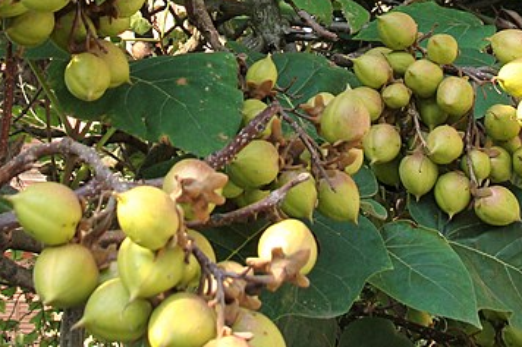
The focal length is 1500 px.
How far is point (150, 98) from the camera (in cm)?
90.6
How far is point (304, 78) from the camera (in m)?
1.038
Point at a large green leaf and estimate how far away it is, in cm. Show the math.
Location: (167, 101)
Endpoints: (56, 97), (241, 103)
Size in the image = sqrt((241 - 56)^2 + (103 - 97)^2) = 185 px
Physical size ≈ 11.1 cm
Depth = focal length * physical size / size in the image = 1500 * 11.1 / 185 = 90.0 cm
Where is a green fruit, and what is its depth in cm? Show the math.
Location: (47, 211)
Endpoints: (3, 196), (76, 227)
Size in the image = sqrt((76 - 3)^2 + (227 - 196)^2) = 79 px
Physical size ≈ 3.6 cm
Depth = focal length * physical size / size in the image = 1500 * 3.6 / 79 = 68.4 cm
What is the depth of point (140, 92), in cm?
91.5
